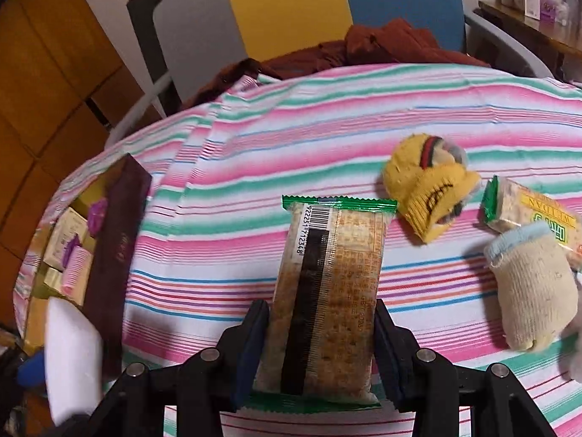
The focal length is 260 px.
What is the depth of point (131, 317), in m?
0.196
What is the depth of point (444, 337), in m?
0.142
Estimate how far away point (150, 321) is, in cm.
19.2
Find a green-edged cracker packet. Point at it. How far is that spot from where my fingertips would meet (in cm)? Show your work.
Where the fingertips would meet: at (318, 308), depth: about 12.9 cm
Green-edged cracker packet: at (318, 343), depth: about 10.5 cm
Forward = object depth - fingertip depth = 10.5 - 12.9 = -2.4 cm
Right of the fingertips: about 0.0 cm
Down from the fingertips: about 0.9 cm
Straight-line distance = sqrt(forward^2 + right^2 + down^2) = sqrt((-2.4)^2 + 0.0^2 + 0.9^2) = 2.6 cm
